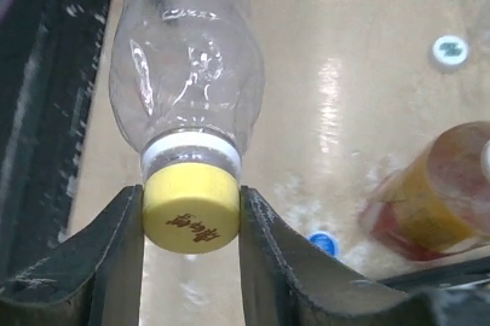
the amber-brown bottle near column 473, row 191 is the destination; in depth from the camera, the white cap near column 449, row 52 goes closer
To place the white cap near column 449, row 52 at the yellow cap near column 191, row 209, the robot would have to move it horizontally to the left in the image.
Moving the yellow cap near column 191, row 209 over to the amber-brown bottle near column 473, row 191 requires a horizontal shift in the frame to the right.
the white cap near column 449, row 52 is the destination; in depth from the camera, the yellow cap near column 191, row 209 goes farther
